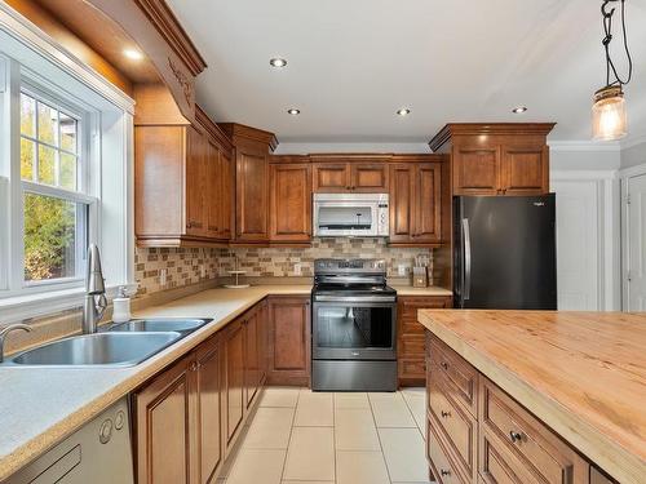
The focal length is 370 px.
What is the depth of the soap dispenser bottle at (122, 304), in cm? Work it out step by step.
Edge pixels: (121, 285), (121, 323)
True size ≈ 19.2 cm
Size in the image = 323 - 285 = 38 px
Depth = focal length · true size / size in the image = 370 · 19.2 / 38 = 186.9 cm
